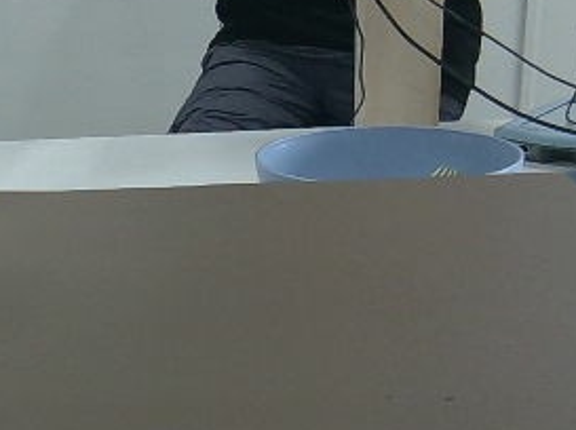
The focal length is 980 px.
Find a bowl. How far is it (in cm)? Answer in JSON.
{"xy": [355, 152], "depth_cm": 81.9}
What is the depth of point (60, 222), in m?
0.599
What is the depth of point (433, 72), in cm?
118.3
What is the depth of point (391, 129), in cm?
82.6
